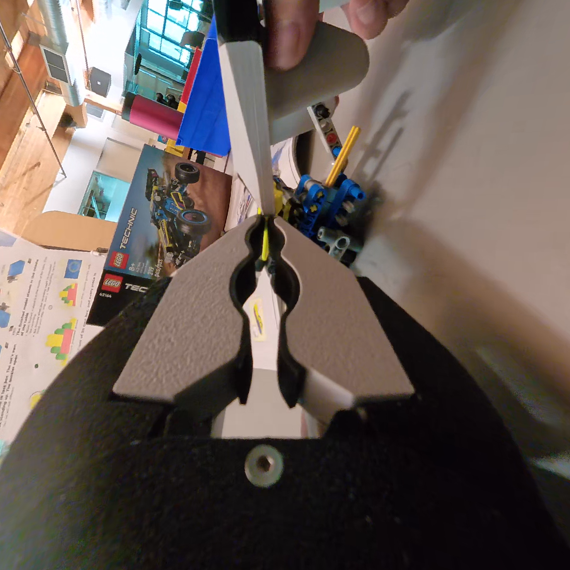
[INFO] depth to the surface at (545, 259): 4 inches
[INFO] further back: the surface at (279, 200) or the surface at (354, 173): The surface at (354, 173)
[INFO] closer one (the surface at (125, 301), the surface at (394, 192)): The surface at (394, 192)
[INFO] the surface at (363, 102) vs the surface at (479, 80) nearer: The surface at (479, 80)
